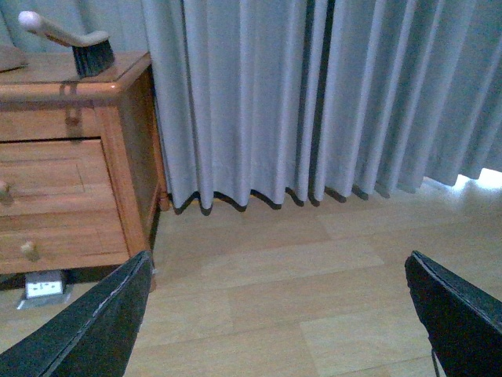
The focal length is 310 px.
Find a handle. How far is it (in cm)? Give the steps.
Pixel: (28, 249)
Edge pixels: (24, 243), (36, 260)
Size in the image = √((36 - 24)² + (260 - 243)²) = 21 px
Physical size ≈ 4.3 cm
Distance = focal length × physical size / size in the image = 310 × 4.3 / 21 = 63.5 cm
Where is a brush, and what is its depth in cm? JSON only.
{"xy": [92, 54], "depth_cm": 59.4}
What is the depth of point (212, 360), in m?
0.644
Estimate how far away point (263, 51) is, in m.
0.856
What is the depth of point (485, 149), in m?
1.056
